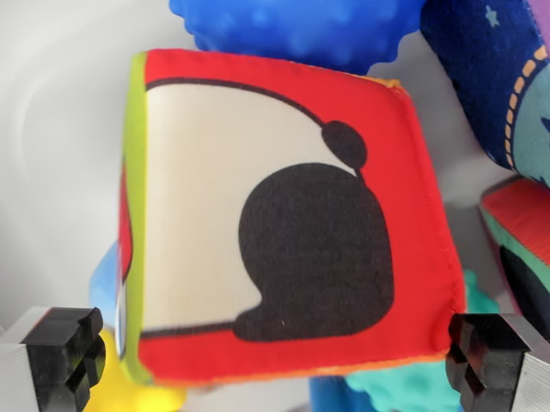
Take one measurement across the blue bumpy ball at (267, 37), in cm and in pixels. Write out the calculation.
Actual span: about 6.3 cm
Edge pixels: (195, 37), (401, 37)
Span in pixels = 401 - 195 = 206 px
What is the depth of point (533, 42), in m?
0.114
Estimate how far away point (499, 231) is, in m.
0.179
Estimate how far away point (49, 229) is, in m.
0.211
